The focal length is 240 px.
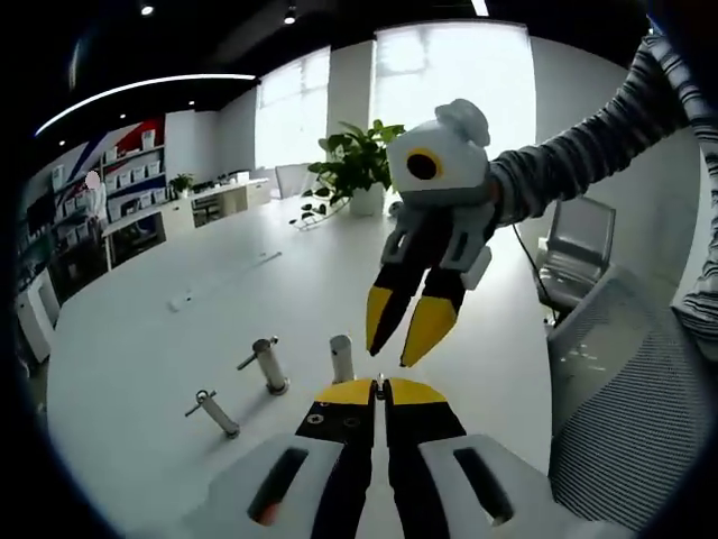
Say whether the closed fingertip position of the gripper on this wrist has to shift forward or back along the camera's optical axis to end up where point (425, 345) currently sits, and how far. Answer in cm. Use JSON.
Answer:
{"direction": "forward", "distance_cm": 2.4}

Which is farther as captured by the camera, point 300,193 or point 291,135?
point 291,135

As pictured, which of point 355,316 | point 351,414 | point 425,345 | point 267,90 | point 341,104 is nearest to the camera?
point 351,414

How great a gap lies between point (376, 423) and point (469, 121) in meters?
0.266

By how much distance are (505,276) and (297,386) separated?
1.479ft

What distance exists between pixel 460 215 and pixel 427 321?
8.8 cm

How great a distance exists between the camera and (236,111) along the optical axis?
3437mm

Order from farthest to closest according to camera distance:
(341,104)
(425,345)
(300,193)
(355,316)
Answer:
1. (341,104)
2. (300,193)
3. (355,316)
4. (425,345)

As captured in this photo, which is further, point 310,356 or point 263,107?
point 263,107

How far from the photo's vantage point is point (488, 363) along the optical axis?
258mm

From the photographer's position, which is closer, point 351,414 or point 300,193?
point 351,414

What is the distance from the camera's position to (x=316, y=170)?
0.762m

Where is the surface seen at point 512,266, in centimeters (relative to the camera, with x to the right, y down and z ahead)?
(33.7, -1.8, 51.2)

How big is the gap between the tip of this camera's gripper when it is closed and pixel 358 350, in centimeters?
17.4

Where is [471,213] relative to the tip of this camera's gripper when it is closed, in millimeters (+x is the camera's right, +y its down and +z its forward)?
(72, -105, 54)

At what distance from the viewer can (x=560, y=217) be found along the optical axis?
1.100 metres

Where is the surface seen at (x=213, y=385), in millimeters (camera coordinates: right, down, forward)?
(-188, 131, 210)

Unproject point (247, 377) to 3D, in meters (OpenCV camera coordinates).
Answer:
(-0.147, 0.121, 0.230)

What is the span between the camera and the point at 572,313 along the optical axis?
26.0 cm

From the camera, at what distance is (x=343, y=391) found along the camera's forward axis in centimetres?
9.5

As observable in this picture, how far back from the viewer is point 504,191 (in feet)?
0.630

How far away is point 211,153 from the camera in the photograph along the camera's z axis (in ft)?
12.769

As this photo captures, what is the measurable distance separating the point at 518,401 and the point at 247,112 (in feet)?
17.072

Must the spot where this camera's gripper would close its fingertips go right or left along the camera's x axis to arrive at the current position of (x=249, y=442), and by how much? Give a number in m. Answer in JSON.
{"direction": "left", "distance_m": 0.121}

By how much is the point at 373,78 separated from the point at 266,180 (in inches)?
78.75

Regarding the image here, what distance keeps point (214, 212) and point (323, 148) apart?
144.40 inches

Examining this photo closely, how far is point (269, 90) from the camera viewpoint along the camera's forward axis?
9.690 feet
